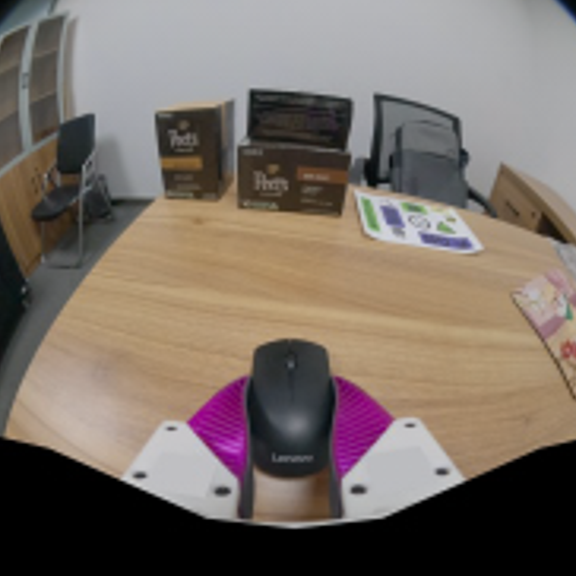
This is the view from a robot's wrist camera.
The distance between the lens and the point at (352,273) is 299 millimetres.
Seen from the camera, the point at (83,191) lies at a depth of 1168 millimetres.
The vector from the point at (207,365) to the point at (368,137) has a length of 1504 millimetres.
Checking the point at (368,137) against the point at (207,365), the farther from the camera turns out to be the point at (368,137).
